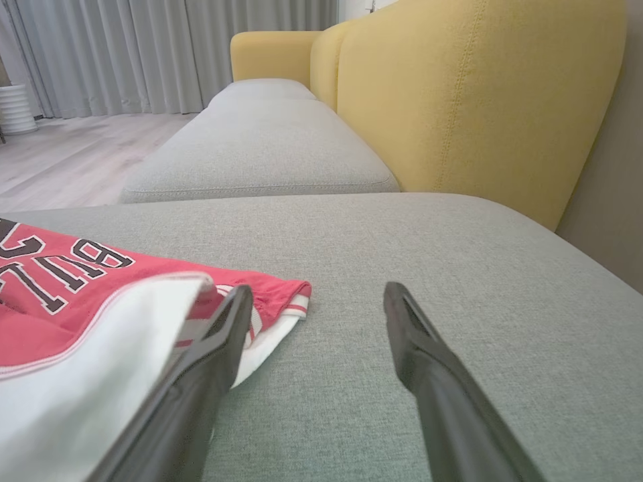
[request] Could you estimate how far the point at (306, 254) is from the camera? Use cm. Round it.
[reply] 31
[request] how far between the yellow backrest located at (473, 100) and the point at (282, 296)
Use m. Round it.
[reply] 0.50
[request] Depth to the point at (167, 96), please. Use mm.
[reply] 3397
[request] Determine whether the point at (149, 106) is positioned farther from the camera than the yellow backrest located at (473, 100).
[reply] Yes.
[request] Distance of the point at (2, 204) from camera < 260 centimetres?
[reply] Yes.
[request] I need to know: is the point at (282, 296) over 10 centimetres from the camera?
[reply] Yes.
